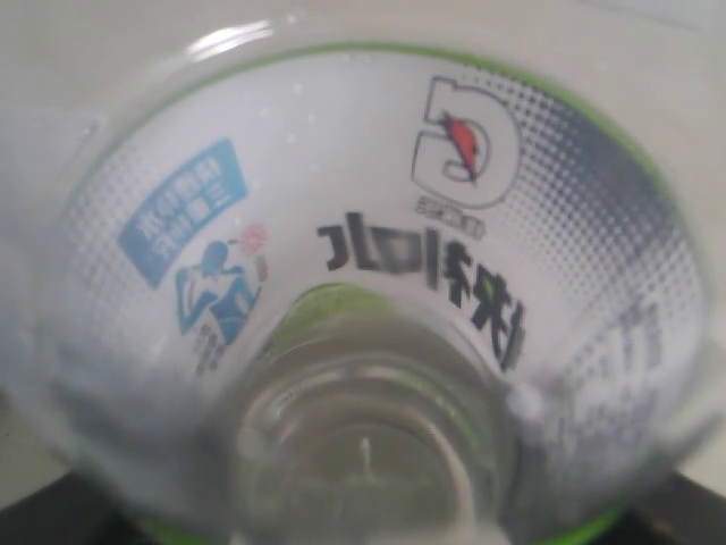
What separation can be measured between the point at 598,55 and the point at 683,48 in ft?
0.18

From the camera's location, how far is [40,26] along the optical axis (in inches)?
13.37

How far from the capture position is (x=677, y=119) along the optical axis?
30.7 cm

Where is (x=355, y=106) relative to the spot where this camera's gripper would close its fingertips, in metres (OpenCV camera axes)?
(-0.005, -0.118, 0.207)

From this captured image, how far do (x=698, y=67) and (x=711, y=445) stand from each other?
0.768ft

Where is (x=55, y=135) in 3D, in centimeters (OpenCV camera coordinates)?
(-15.7, -5.9, 28.9)

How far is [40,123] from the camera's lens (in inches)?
11.49

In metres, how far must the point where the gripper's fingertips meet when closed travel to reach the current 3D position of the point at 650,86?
0.29

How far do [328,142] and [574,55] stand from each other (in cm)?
16.2

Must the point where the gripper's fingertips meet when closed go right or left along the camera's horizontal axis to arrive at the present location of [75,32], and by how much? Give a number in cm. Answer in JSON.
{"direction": "left", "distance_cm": 17.2}

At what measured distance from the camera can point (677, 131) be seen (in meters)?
0.30

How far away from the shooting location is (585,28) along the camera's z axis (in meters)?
0.36

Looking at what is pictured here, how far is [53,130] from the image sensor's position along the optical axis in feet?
0.95

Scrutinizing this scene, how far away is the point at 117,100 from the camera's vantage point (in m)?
0.30

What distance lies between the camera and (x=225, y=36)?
34.7 cm

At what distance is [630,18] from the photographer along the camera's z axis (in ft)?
1.19

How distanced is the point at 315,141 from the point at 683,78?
216 millimetres

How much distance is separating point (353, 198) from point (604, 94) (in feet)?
0.52

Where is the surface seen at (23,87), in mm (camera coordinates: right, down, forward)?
(-183, -88, 305)

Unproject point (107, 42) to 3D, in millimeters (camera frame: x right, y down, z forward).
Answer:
(-149, -122, 332)

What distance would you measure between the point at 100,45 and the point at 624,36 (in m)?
0.32
